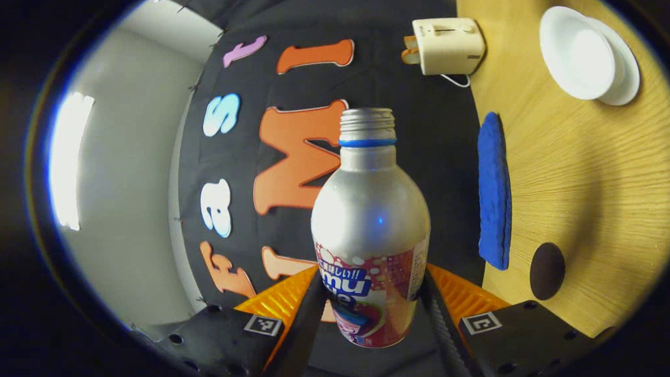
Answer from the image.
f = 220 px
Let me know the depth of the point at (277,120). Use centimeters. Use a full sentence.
Relative to the camera, the point at (277,120) sits at a depth of 59.5 centimeters.
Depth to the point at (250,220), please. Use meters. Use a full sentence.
The point at (250,220) appears at a camera distance of 0.635 meters.
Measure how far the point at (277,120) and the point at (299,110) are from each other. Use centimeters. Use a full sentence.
Taking depth into account, the point at (277,120) and the point at (299,110) are 7.9 centimeters apart.
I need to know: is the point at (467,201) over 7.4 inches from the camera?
Yes
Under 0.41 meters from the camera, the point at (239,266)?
No
